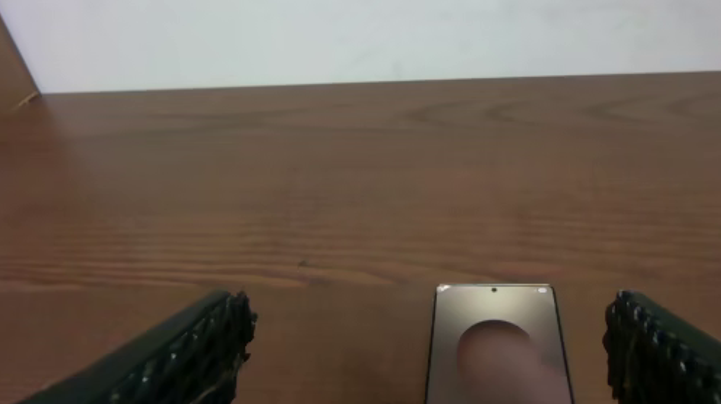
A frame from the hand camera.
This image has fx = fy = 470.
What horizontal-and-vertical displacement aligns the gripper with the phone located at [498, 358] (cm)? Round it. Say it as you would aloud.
right by four centimetres and down by fifteen centimetres
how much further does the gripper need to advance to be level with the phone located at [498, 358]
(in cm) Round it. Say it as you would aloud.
eleven centimetres
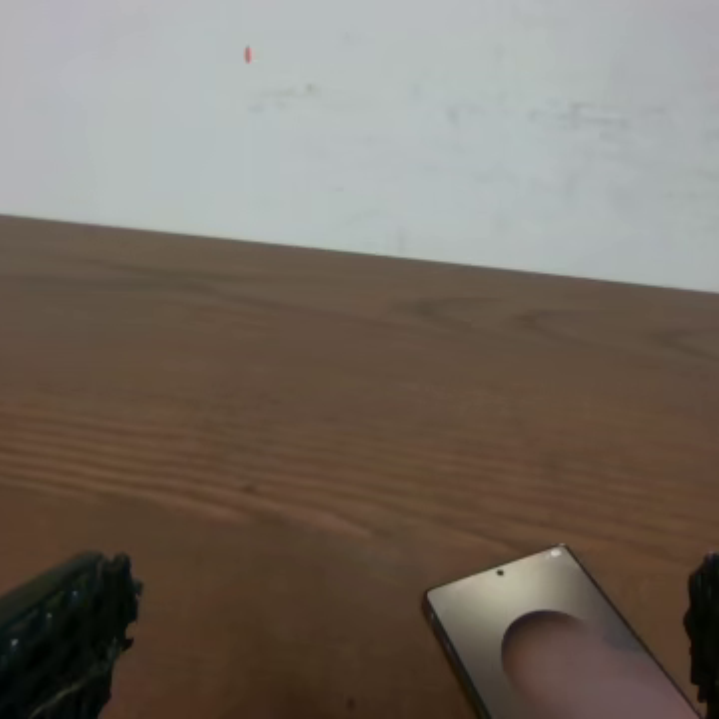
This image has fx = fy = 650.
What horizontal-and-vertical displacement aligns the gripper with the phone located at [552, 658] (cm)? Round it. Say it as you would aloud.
right by six centimetres and down by fifteen centimetres
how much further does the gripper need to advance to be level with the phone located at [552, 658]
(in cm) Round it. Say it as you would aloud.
eleven centimetres
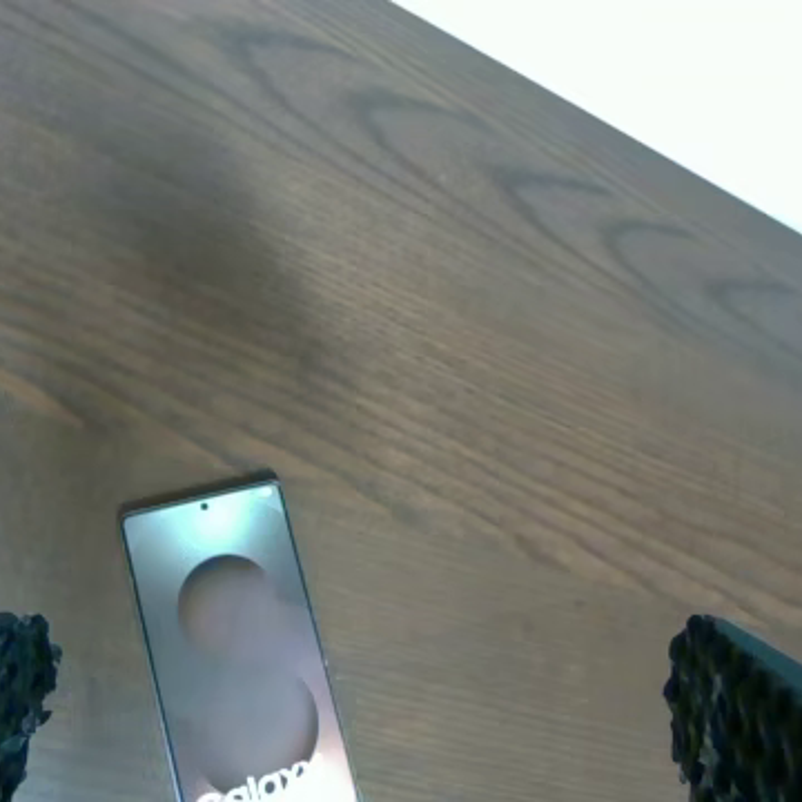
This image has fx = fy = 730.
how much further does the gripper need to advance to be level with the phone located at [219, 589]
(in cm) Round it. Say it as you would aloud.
eighteen centimetres
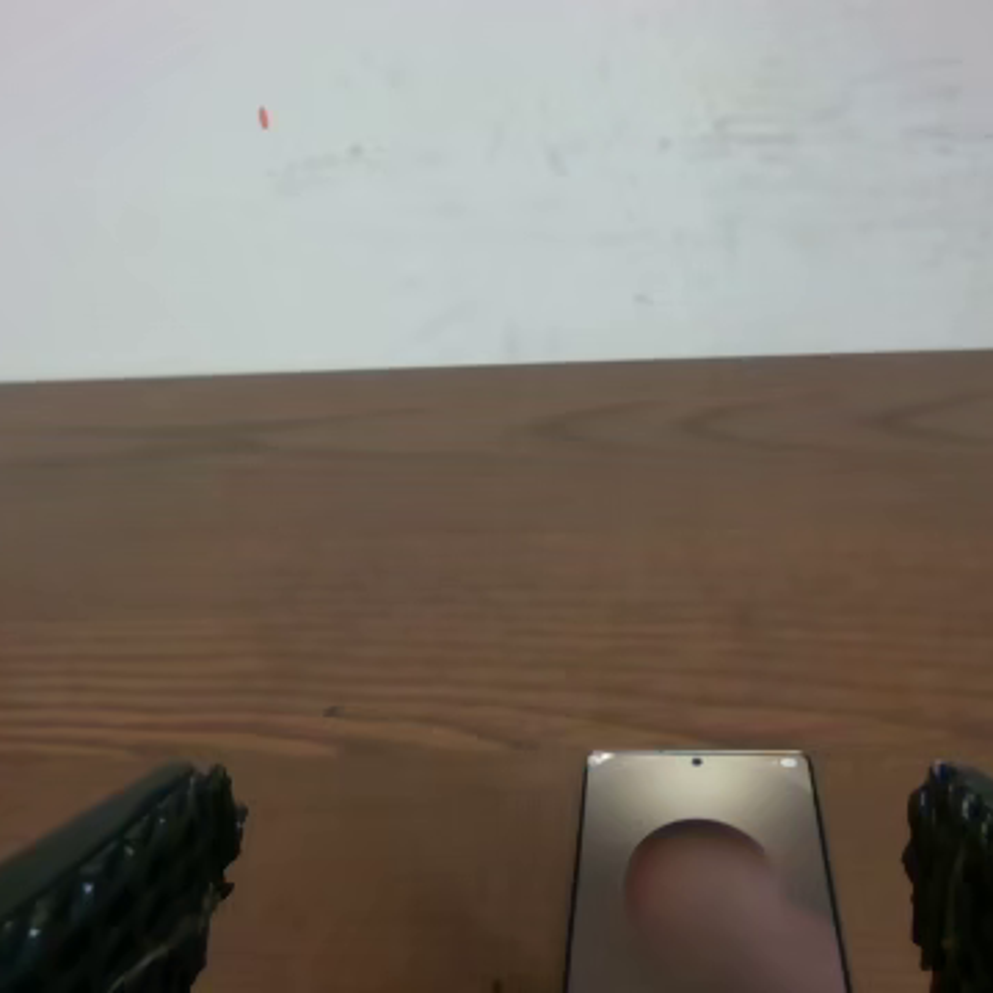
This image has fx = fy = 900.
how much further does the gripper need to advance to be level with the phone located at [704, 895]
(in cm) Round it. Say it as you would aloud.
eleven centimetres
